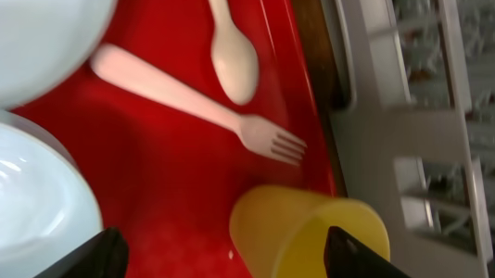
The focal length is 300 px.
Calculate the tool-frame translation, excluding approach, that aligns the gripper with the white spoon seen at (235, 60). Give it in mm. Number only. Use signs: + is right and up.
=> (7, 27)
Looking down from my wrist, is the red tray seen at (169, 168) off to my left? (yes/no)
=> yes
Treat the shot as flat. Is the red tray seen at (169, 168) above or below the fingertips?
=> above
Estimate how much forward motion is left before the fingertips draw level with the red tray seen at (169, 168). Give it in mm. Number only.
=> 104
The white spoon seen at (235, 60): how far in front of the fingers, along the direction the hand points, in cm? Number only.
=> 13.9
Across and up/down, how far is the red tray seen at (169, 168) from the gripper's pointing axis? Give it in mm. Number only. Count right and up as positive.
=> (-39, -38)
